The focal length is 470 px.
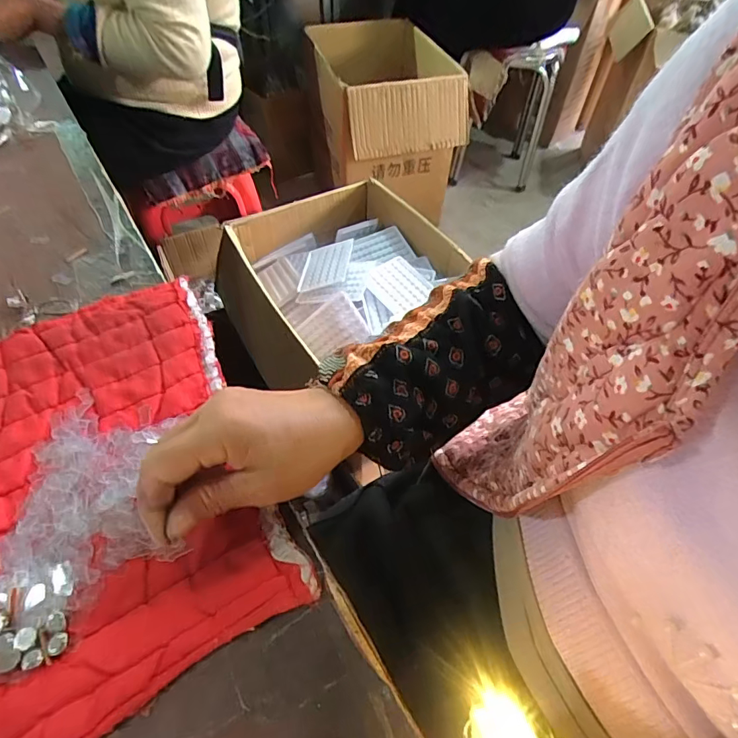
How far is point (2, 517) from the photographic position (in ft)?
0.958

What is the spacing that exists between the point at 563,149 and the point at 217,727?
2.469 metres

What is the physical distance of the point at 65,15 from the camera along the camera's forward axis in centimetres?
77.6

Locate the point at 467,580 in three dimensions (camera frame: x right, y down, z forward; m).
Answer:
(0.075, 0.161, 0.355)

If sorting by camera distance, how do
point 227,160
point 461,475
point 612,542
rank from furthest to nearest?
1. point 227,160
2. point 461,475
3. point 612,542

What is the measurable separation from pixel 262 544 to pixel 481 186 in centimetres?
188.7

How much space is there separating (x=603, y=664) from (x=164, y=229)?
123.6cm

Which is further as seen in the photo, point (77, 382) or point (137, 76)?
point (137, 76)

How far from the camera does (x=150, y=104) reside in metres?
0.944

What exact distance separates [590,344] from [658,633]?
0.138 metres

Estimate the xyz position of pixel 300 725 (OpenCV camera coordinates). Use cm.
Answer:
(-3.5, 18.0, 23.5)

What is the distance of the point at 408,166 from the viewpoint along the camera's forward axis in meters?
1.475

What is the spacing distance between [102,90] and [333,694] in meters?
1.105

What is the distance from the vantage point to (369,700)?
0.243 meters

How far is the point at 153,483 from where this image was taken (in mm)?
243

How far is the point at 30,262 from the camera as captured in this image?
454 mm

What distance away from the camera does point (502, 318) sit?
33.9 cm

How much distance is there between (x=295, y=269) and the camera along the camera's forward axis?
0.890 m

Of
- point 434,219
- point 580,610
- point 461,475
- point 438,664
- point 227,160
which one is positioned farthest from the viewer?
point 434,219

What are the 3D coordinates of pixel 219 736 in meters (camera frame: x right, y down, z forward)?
(-0.074, 0.183, 0.232)

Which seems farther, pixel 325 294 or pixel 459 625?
pixel 325 294

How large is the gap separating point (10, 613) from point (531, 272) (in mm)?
373
